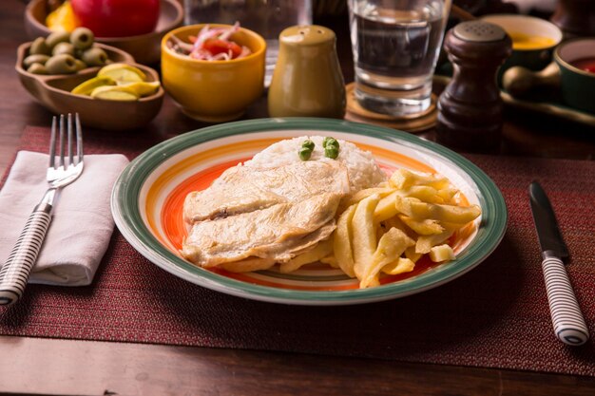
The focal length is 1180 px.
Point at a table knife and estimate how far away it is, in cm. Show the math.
Position in the image: (557, 273)
Edges: (534, 181), (574, 345)
Size in pixels = √((574 - 534)² + (345 - 181)²) = 169 px
Physical size ≈ 11.1 cm
Distance from the camera = focal length × physical size / size in pixels = 1180 × 11.1 / 169 = 77.5 cm
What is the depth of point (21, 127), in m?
0.999
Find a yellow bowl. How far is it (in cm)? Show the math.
Position in the image: (214, 77)
Edges: (162, 78), (263, 77)
Size in pixels = √((263 - 162)² + (78 - 77)²) = 101 px
Physical size ≈ 8.6 cm
Distance from the camera = focal length × physical size / size in pixels = 1180 × 8.6 / 101 = 100.5 cm
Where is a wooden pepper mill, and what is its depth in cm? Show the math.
Position in the image: (473, 87)
Edges: (467, 150), (480, 21)
Size in pixels = √((480 - 467)² + (150 - 21)²) = 130 px
Physical size ≈ 10.8 cm
Distance from the camera = focal length × physical size / size in pixels = 1180 × 10.8 / 130 = 98.0 cm
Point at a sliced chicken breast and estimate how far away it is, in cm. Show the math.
Position in the image: (263, 188)
Edges: (183, 205), (347, 173)
Size in pixels = √((347 - 183)² + (205 - 173)²) = 167 px
Physical size ≈ 11.5 cm
Distance from the camera = focal length × physical size / size in pixels = 1180 × 11.5 / 167 = 81.3 cm
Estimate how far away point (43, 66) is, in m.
1.008
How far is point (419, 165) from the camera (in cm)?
90.1
